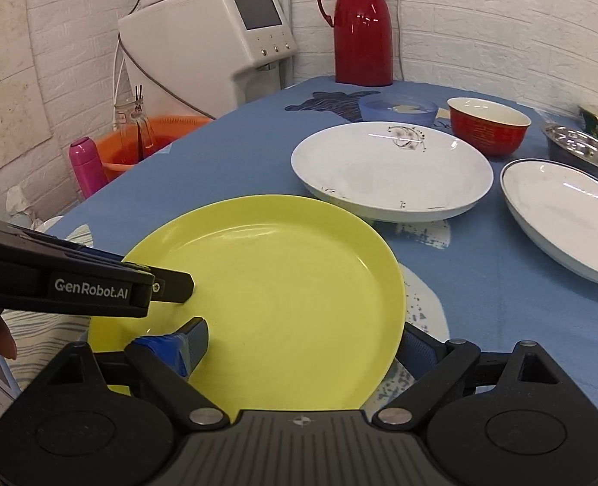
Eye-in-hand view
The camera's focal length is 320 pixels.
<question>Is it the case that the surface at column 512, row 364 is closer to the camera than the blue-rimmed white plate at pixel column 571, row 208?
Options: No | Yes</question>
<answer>Yes</answer>
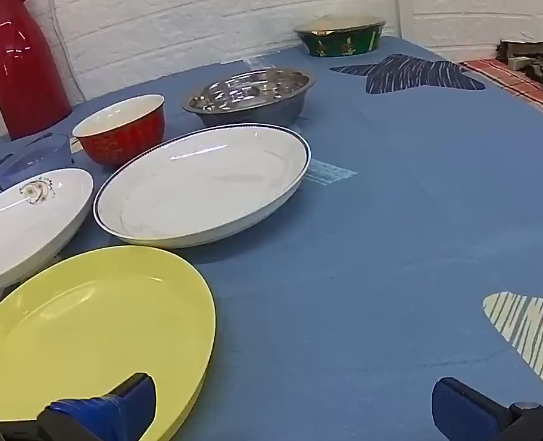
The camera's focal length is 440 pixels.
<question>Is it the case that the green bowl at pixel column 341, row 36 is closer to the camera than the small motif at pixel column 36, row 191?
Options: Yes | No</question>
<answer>No</answer>
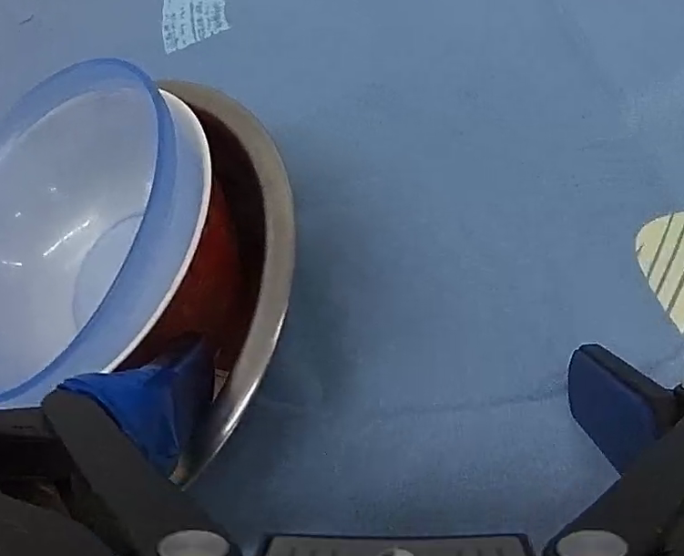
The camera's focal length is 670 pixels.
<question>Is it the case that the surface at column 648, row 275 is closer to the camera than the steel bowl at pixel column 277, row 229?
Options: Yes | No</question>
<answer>No</answer>
